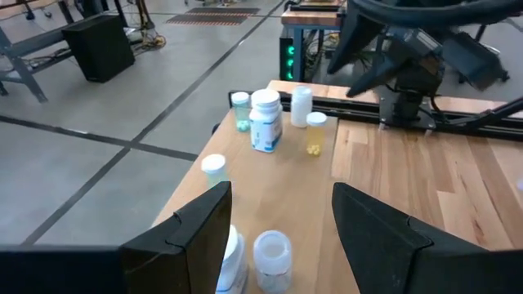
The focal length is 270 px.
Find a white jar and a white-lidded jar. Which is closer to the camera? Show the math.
White jar: pixel (267, 109), depth ≈ 36.3 cm
White-lidded jar: pixel (273, 249), depth ≈ 22.4 cm
Depths: 22.4 < 36.3
Closer: white-lidded jar
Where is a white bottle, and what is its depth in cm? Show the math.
Position in the image: (302, 92)
Edges: (300, 126), (302, 86)
Size in the image = sqrt((302 - 300)^2 + (126 - 86)^2) = 40 px
Physical size ≈ 6.7 cm
Distance = focal length * physical size / size in the image = 270 * 6.7 / 40 = 45.2 cm
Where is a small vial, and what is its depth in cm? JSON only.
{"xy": [316, 118], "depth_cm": 35.7}
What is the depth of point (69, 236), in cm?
143.3
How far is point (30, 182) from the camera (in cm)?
177.0
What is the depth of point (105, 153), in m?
1.961
